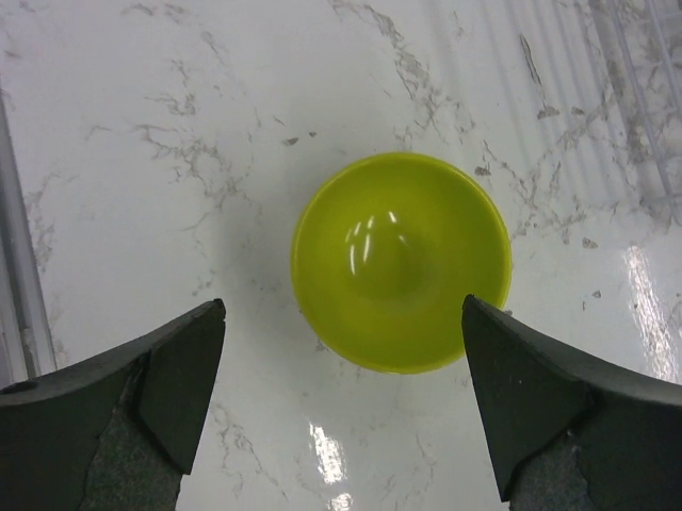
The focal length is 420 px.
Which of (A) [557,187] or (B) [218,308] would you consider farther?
(A) [557,187]

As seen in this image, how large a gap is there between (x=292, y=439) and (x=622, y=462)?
0.223 metres

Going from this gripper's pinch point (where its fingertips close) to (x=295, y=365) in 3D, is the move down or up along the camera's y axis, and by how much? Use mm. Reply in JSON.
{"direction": "down", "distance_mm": 49}

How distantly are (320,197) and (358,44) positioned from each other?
132mm

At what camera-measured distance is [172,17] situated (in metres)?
0.271

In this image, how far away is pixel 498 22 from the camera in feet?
0.924

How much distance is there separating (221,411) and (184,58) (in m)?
0.227

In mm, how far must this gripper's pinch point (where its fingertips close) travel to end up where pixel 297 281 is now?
61

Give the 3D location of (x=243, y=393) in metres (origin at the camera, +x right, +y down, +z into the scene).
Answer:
(-0.064, 0.084, 0.257)

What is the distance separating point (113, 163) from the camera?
0.263 metres

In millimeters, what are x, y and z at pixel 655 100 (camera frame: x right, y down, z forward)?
(211, -107, 283)

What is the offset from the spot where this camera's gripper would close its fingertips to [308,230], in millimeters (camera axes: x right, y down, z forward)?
(-18, -32, 65)

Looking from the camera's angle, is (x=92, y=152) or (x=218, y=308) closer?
(x=218, y=308)

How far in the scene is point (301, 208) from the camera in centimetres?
26.6

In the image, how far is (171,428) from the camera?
10.4 centimetres

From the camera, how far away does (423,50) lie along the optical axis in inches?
10.93

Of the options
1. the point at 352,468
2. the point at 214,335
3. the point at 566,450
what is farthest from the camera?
the point at 352,468

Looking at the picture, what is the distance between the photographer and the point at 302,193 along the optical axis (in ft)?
0.876

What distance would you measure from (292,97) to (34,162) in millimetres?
168

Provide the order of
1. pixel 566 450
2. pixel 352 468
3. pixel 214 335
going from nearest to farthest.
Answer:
pixel 566 450 → pixel 214 335 → pixel 352 468

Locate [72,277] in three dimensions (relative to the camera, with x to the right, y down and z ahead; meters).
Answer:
(-0.170, 0.013, 0.257)

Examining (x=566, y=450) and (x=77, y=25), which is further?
(x=77, y=25)

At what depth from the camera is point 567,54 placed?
0.282 meters

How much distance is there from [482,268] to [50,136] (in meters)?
0.276

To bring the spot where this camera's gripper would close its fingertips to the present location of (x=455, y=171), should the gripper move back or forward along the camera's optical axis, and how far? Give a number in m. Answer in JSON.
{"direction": "forward", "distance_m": 0.062}

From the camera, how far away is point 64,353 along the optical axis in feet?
0.830

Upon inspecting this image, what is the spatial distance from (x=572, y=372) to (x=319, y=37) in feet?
0.866
